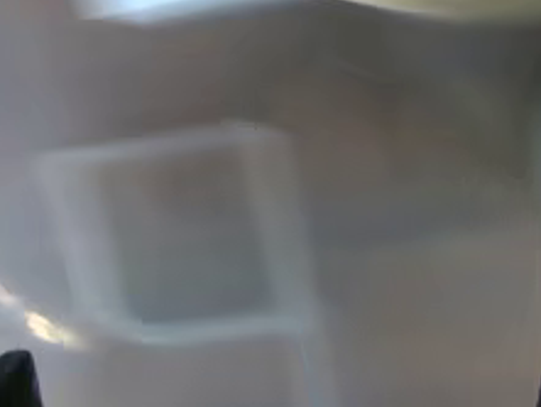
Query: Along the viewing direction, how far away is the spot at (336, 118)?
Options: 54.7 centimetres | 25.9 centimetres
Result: 25.9 centimetres
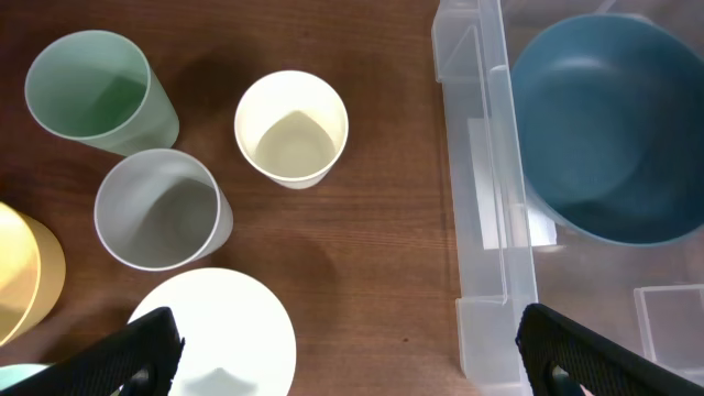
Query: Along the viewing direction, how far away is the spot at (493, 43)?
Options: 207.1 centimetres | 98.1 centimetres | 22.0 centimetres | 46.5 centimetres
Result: 22.0 centimetres
